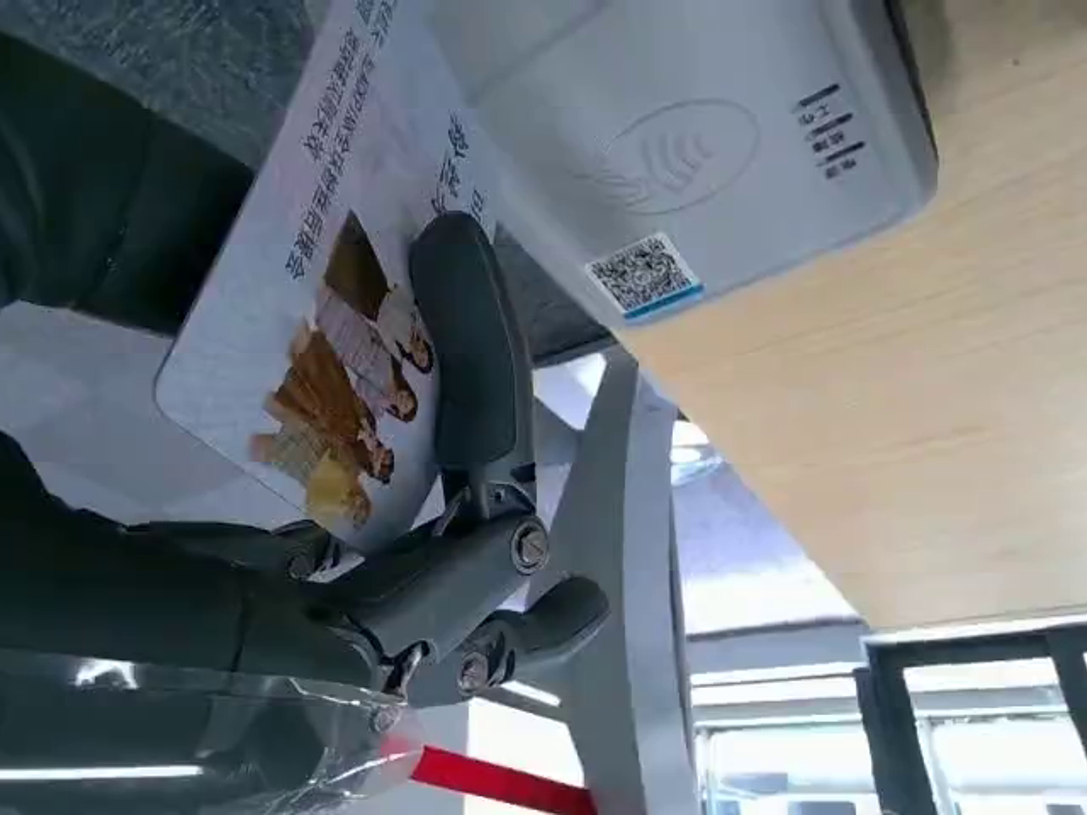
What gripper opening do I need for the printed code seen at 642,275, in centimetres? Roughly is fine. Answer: 2 centimeters
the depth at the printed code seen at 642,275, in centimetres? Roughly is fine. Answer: 18 centimeters
